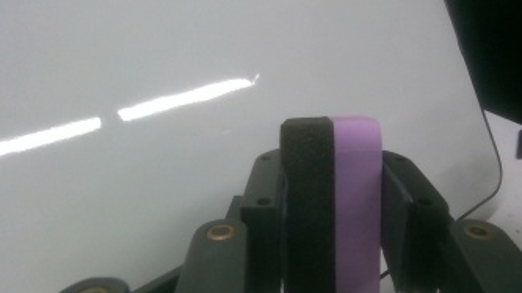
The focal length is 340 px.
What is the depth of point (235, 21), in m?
0.207
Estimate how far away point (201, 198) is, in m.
0.178
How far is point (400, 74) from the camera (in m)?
0.275
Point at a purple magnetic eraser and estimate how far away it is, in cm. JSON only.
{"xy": [359, 157], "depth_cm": 9.4}
